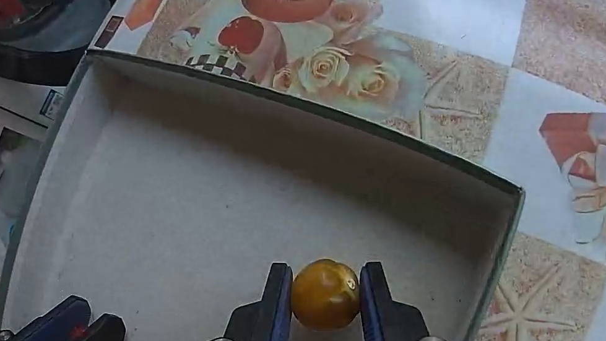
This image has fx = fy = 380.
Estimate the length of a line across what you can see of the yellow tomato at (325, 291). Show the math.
Physical span ≈ 2.3 cm
Endpoints: (325, 258), (325, 331)
Span in the image = 331 − 258 = 73 px
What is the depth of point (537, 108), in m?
0.14
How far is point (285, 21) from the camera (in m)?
0.18
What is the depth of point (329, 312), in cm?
10.6
